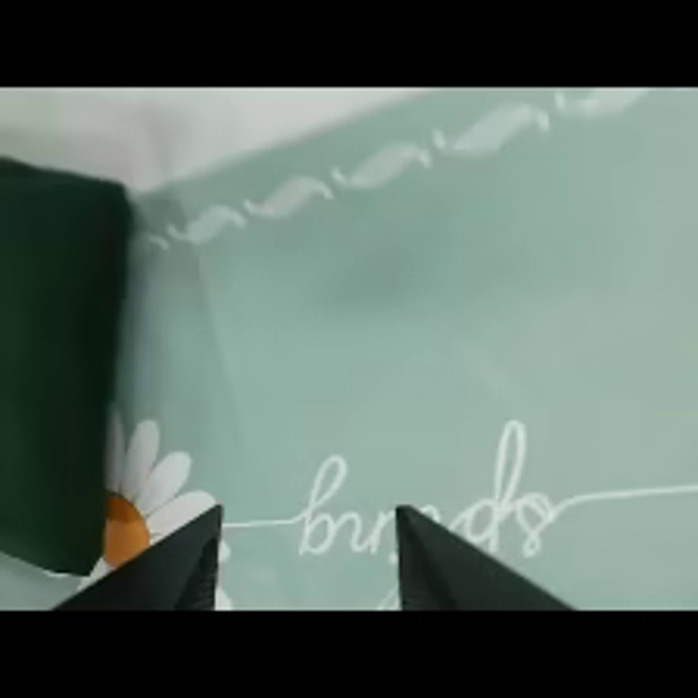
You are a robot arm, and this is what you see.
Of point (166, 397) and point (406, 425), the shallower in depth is point (406, 425).
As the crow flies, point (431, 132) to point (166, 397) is 15.0 centimeters.
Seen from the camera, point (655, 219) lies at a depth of 20.1 centimeters.
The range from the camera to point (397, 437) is 25.4 centimeters.
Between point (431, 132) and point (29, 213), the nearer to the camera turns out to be point (431, 132).
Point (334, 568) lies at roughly 28.1 centimeters from the camera.
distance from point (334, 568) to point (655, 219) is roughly 16.7 centimeters
